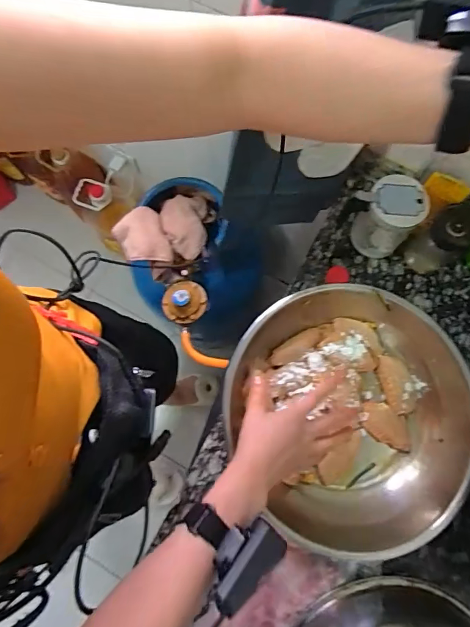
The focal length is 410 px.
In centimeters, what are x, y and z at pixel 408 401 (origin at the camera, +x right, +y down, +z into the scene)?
(24.2, 11.9, 56.1)

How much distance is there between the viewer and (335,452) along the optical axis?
0.555m

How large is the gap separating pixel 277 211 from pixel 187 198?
0.205m

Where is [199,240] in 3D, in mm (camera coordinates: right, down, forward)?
(-67, -146, 790)

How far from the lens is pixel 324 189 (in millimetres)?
661

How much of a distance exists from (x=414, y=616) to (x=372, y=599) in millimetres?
48

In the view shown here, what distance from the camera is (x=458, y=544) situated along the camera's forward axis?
1.802 feet

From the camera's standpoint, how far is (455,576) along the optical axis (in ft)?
1.758

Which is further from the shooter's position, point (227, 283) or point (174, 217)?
point (227, 283)

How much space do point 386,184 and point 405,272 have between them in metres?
0.163

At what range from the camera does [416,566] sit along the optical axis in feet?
1.737

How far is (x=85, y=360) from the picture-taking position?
468 millimetres

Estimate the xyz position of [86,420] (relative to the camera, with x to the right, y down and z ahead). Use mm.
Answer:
(-149, 106, 439)

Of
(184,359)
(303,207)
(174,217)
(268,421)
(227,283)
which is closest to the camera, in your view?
(268,421)

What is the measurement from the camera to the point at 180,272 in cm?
80.9

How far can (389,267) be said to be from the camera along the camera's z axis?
626 millimetres

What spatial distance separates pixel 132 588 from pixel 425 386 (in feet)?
1.384

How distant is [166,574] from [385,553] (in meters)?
0.258

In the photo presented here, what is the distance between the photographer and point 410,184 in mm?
521

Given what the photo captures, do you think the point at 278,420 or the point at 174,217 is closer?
the point at 278,420

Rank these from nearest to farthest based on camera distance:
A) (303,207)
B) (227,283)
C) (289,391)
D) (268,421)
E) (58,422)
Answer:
(58,422)
(268,421)
(289,391)
(303,207)
(227,283)

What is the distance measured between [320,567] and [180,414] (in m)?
0.984
